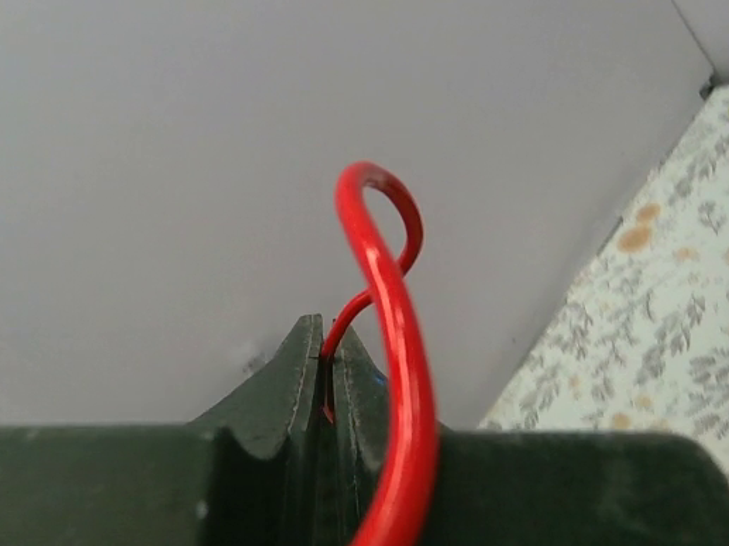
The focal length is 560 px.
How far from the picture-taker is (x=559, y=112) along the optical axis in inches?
25.67

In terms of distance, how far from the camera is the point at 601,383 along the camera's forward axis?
1.821ft

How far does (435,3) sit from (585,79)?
218 mm

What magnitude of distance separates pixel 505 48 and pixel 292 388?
0.604m

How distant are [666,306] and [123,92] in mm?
546

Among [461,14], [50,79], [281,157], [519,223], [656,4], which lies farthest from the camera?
[656,4]

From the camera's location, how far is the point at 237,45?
488 mm

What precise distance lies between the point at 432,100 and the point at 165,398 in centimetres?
39.6

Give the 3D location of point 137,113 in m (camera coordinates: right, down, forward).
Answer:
(-0.195, -0.137, 0.460)

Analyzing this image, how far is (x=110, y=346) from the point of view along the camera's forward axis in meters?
0.471

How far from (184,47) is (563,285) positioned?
0.497m

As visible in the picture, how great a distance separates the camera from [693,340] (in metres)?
0.519

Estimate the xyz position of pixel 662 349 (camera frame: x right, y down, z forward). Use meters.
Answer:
(0.280, 0.072, 0.535)

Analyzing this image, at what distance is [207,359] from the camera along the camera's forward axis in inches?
20.06

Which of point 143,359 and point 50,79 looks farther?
point 143,359

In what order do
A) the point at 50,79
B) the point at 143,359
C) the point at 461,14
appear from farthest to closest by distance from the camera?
the point at 461,14
the point at 143,359
the point at 50,79

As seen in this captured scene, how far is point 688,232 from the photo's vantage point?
60.3 centimetres

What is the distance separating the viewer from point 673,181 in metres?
0.671

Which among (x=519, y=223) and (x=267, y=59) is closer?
(x=267, y=59)

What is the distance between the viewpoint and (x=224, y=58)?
1.590 feet

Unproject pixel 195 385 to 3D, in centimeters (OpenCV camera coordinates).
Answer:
(-15.8, 10.5, 50.7)

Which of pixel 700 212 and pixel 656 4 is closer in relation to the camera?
pixel 700 212

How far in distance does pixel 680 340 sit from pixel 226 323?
42.3cm
